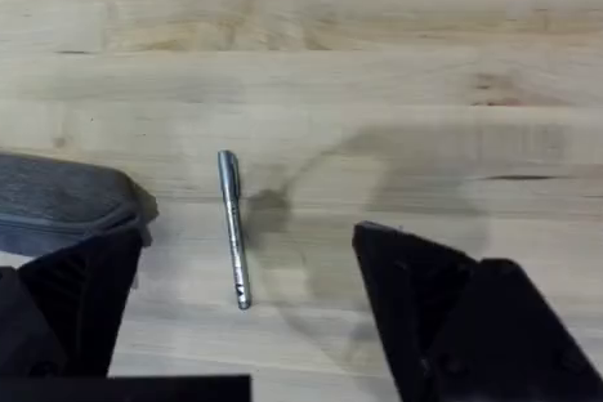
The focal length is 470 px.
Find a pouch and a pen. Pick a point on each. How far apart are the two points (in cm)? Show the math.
Pouch: at (19, 204), depth ~ 36.7 cm
Pen: at (228, 162), depth ~ 41.2 cm
Offset across the image ~ 16.5 cm
Depth offset = 41.2 - 36.7 = 4.5 cm
Distance = sqrt(offset across the image**2 + depth offset**2) = sqrt(16.5**2 + 4.5**2) = 17.1 cm
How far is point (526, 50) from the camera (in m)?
0.377
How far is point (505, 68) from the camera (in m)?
0.380
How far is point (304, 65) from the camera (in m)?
0.406
